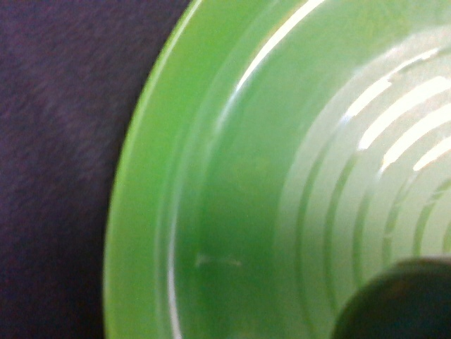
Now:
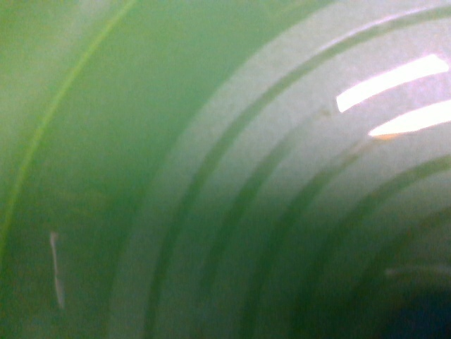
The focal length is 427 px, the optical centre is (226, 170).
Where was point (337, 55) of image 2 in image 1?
[406, 73]
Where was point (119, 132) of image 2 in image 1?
[276, 122]
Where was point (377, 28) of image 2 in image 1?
[430, 57]
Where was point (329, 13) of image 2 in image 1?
[401, 49]
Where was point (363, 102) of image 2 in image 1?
[423, 101]
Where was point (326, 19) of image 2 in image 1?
[400, 52]
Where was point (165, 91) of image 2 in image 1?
[304, 97]
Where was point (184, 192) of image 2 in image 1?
[316, 157]
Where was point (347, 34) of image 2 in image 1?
[412, 61]
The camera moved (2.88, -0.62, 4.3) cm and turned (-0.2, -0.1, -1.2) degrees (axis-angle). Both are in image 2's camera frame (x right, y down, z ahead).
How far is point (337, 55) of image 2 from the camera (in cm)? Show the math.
In image 1: (406, 73)
Lens distortion: small
Without the rotation = (406, 73) rotated by (0.2, 0.1, 1.2) degrees = (409, 75)
Shift in x = 409 − 337 = 72 px
Pixels from centre = 409 − 226 = 183 px
Depth = (focal length × move right − pixels from centre × move ahead) / shift = (427 × 2.88 − 183 × 4.3) / 72 = (1229.76 − 786.9) / 72 = 442.86 / 72 = 6.2 cm
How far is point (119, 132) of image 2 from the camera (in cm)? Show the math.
In image 1: (276, 122)
Lens distortion: small
Without the rotation = (276, 122) rotated by (0.2, 0.1, 1.2) degrees = (278, 122)
Shift in x = 278 − 119 = 159 px
Pixels from centre = 278 − 226 = 52 px
Depth = (focal length × move right − pixels from centre × move ahead) / shift = (427 × 2.88 − 52 × 4.3) / 159 = (1229.76 − 223.6) / 159 = 1006.16 / 159 = 6.3 cm
